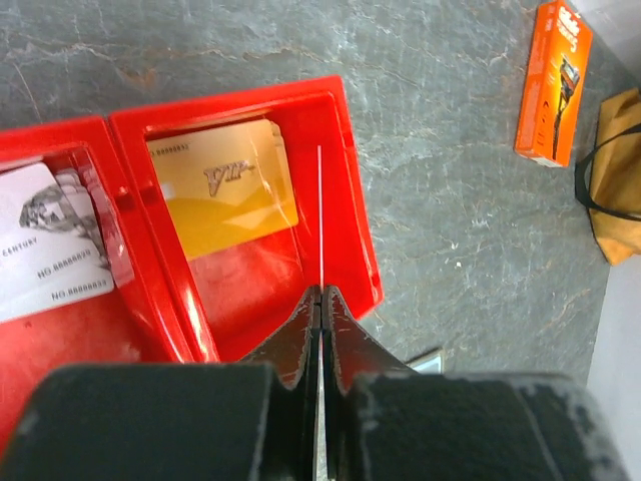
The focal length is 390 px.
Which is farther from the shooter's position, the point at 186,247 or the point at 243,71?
the point at 243,71

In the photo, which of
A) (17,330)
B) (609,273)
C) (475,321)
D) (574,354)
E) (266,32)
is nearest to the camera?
(17,330)

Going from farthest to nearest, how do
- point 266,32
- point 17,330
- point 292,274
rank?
point 292,274
point 266,32
point 17,330

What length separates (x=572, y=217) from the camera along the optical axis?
0.604 meters

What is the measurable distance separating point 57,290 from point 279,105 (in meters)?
0.146

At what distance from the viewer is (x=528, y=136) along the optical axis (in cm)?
45.9

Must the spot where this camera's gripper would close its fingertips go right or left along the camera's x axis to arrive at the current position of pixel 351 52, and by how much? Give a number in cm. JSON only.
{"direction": "right", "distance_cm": 2.1}

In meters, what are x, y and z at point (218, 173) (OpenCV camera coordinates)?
(-0.064, -0.040, 0.233)

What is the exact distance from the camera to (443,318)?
0.434m

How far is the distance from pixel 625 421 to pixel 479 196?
61.8cm

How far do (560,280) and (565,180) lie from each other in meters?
0.155

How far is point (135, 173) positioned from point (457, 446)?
6.35 inches

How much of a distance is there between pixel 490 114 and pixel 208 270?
1.152ft

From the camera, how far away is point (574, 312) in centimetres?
66.3

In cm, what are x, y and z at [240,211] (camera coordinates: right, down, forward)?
(-5.3, -1.9, 24.5)

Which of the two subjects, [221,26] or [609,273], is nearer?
[221,26]

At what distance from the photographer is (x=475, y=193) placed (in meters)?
0.438

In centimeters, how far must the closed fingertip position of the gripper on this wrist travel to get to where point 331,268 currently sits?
12.6

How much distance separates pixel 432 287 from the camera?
16.29 inches

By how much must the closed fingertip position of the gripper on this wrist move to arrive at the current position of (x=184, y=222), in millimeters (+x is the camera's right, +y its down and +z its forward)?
(-79, -30, 75)

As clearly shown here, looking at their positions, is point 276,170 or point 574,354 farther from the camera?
point 574,354

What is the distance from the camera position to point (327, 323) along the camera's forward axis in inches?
3.99

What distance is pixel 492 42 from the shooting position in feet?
1.374

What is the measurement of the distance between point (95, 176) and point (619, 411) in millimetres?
935

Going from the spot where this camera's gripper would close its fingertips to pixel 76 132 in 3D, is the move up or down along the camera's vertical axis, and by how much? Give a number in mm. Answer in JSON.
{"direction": "up", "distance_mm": 60}

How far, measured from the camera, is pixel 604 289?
73.7 centimetres

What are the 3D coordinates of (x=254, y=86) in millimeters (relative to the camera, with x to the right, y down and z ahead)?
(-49, -105, 265)
